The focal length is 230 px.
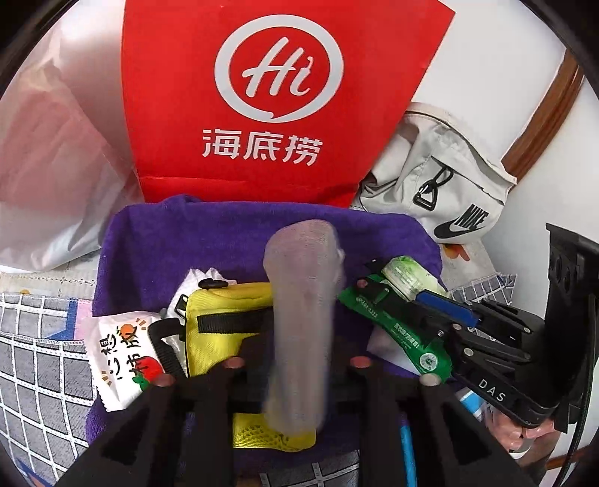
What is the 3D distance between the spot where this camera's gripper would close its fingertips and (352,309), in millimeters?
91

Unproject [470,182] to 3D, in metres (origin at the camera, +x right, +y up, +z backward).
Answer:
(0.232, 0.103, -0.229)

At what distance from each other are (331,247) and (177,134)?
144 mm

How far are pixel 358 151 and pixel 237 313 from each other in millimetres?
168

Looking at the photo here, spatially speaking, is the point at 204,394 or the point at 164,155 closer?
the point at 204,394

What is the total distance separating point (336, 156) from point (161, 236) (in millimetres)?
169

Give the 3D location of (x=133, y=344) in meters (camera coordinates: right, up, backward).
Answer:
(-0.104, -0.054, -0.114)

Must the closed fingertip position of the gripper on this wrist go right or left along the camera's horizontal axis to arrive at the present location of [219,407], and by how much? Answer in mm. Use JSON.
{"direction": "left", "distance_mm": 22}

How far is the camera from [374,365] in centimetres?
7.8

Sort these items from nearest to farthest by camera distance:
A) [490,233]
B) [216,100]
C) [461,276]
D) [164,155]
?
[216,100], [164,155], [461,276], [490,233]

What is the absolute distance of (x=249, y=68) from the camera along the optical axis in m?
0.109

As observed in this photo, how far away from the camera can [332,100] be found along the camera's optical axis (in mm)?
140

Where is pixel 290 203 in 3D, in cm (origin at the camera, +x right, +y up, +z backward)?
(-0.5, 5.5, -21.6)

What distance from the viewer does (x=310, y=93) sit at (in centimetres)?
13.2

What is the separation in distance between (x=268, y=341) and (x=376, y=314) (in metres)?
0.125

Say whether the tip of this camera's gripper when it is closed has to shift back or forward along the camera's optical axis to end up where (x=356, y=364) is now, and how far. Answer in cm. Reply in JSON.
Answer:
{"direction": "back", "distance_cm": 5.1}

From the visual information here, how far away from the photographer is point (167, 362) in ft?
0.384

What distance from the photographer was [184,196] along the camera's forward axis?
181mm

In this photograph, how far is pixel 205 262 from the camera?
19.2cm

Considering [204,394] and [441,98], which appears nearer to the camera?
[204,394]

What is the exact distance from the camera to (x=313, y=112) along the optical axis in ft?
0.481

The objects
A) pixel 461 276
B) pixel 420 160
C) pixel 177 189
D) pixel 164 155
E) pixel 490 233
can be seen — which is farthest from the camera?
pixel 490 233

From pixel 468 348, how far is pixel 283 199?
205 millimetres

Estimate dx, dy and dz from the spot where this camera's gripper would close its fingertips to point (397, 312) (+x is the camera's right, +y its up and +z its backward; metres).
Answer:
(0.085, -0.009, -0.047)

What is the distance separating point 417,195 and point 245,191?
0.202 metres

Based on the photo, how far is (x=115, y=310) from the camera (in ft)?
0.419

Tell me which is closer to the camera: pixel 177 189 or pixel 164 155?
pixel 164 155
